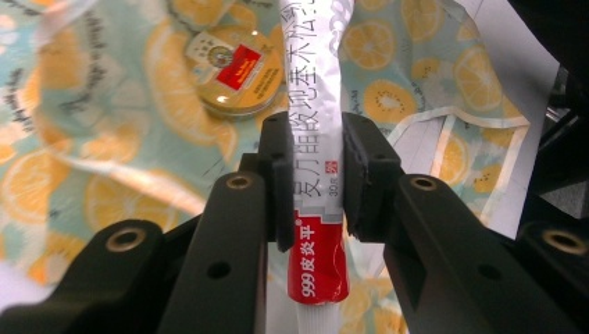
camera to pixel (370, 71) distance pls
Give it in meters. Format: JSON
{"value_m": 0.27}
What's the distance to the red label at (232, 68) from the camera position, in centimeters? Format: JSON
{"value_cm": 22}
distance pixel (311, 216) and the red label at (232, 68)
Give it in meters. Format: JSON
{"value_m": 0.16}
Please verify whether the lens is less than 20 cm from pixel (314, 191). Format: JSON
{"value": true}
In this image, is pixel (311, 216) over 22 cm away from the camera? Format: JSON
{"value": false}
